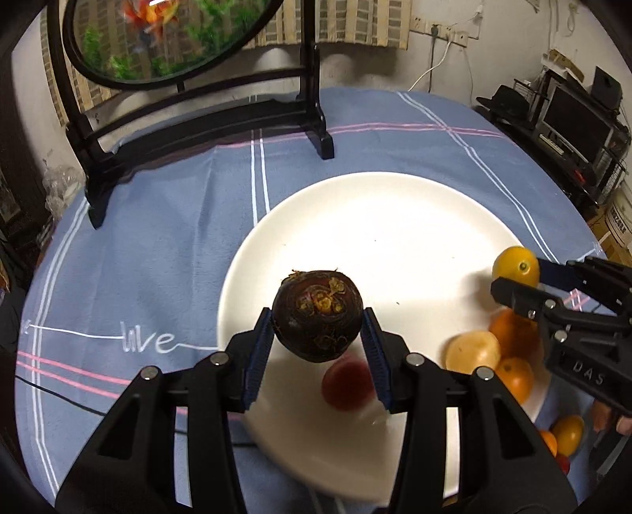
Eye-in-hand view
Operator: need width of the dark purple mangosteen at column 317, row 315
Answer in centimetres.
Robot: 4.1
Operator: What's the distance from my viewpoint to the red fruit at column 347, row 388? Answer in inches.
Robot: 4.4
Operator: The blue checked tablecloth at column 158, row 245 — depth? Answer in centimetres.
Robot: 20.0
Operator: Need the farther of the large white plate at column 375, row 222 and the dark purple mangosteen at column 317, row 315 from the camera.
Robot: large white plate
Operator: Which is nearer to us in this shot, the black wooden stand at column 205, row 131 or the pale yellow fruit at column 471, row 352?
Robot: pale yellow fruit
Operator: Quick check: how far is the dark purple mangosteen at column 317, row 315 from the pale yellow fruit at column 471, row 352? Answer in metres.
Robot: 0.097
